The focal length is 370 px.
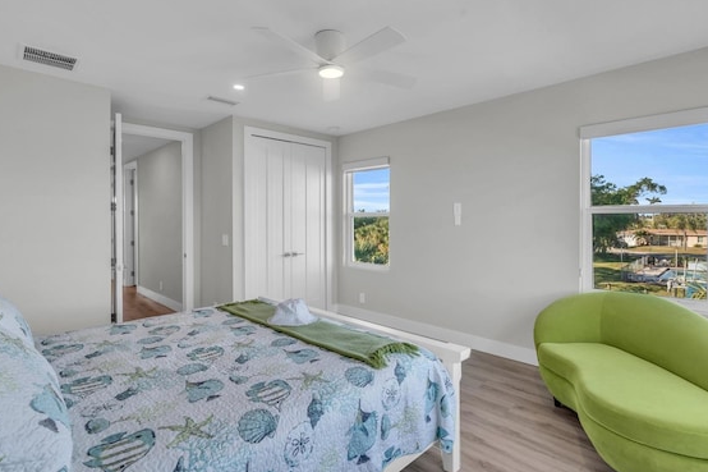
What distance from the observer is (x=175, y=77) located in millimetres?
3013

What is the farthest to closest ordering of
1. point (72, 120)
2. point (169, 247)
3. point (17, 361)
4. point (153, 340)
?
point (169, 247), point (72, 120), point (153, 340), point (17, 361)

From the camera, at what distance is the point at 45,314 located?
2994mm

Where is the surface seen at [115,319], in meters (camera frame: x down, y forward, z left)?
(0.78, 3.62, 2.24)

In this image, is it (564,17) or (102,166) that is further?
(102,166)

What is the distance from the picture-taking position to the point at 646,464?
1667 mm

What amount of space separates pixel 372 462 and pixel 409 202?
3095mm

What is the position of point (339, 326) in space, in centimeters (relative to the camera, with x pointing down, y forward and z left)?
(56, 230, 9)

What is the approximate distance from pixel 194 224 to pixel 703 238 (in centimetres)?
499

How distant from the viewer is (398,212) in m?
4.43

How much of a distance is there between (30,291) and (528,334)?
4085 mm

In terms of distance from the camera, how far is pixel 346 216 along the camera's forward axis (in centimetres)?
514

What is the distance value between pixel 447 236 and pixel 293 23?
2.58 m

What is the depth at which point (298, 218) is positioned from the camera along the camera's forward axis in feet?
15.7

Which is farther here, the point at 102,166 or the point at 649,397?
the point at 102,166

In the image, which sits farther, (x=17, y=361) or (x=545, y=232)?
(x=545, y=232)

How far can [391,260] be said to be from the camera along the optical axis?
453cm

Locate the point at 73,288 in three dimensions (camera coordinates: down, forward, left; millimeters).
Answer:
(418, 3112, 2263)

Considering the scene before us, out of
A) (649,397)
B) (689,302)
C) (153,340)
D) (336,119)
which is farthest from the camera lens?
(336,119)

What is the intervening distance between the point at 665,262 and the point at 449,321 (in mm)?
1972

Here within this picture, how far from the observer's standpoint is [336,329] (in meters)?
2.23

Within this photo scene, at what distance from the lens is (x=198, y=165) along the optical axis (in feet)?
15.6

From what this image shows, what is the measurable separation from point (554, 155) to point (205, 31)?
2.84 metres
